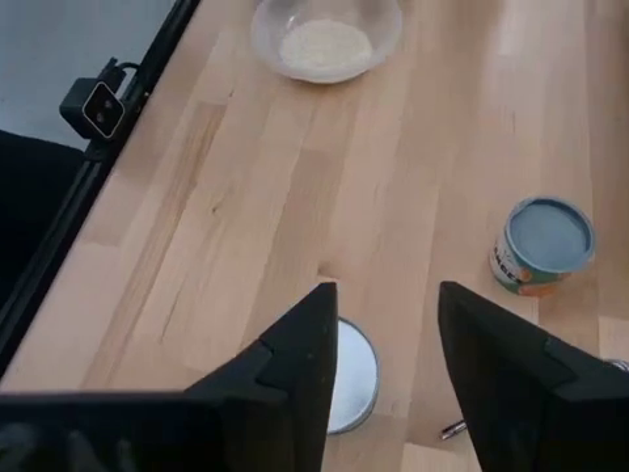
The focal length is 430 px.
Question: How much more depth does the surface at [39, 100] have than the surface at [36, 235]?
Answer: 117.6 cm

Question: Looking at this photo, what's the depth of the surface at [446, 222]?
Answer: 38.2 cm

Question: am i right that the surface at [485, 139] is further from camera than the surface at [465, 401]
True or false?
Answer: true

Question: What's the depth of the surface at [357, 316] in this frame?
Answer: 35.3 cm

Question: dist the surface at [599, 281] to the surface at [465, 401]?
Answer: 33.2 cm

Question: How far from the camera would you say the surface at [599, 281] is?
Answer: 34.2 cm

